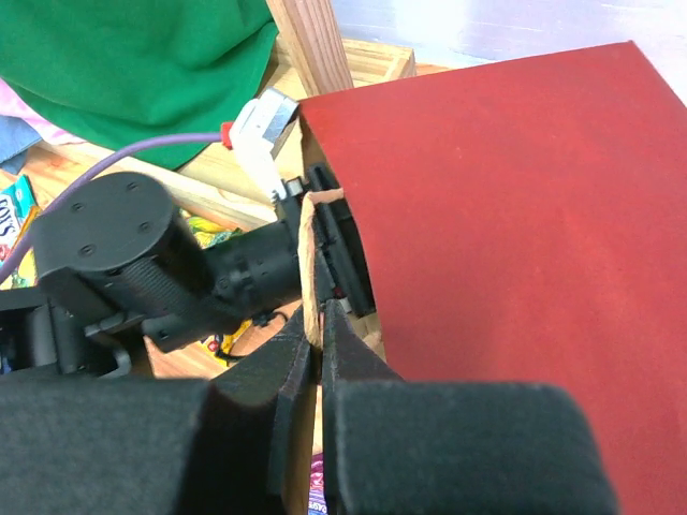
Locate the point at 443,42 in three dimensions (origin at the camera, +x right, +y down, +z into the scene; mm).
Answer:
(118, -242, 473)

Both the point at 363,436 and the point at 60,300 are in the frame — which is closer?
the point at 363,436

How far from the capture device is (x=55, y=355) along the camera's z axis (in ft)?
0.74

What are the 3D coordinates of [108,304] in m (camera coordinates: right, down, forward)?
(-0.116, 0.025, 0.208)

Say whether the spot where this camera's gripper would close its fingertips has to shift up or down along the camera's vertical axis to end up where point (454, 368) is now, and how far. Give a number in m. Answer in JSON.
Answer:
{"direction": "down", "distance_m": 0.028}

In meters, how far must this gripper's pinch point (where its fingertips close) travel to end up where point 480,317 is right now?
0.08

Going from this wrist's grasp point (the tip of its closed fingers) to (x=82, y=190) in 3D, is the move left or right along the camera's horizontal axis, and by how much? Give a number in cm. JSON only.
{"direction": "left", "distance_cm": 11.8}

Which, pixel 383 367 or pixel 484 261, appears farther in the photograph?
pixel 484 261

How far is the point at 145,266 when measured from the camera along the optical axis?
18.7cm

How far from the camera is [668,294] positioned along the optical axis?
189 mm

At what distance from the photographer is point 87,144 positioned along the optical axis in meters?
0.51

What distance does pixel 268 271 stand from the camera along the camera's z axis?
0.792 feet

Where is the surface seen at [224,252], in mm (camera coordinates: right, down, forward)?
(-67, -1, 240)

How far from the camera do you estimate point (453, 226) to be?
207mm

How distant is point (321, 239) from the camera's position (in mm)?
254

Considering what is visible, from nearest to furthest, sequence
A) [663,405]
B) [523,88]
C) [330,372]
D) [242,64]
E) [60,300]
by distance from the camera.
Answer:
[330,372], [663,405], [60,300], [523,88], [242,64]

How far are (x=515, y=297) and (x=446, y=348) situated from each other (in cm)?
4.0

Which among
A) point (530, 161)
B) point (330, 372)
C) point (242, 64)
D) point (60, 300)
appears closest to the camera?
point (330, 372)

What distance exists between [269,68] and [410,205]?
0.41 metres

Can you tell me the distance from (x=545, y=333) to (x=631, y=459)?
5.5cm

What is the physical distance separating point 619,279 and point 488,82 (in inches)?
5.79

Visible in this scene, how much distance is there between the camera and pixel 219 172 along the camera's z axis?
504mm

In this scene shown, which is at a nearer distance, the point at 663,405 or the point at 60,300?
the point at 663,405

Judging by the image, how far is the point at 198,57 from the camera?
1.642 feet

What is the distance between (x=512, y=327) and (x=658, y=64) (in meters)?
0.37

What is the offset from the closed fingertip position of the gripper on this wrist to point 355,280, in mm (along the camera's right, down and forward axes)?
(16, -4, 100)

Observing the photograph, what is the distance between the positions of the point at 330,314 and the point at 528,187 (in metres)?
0.14
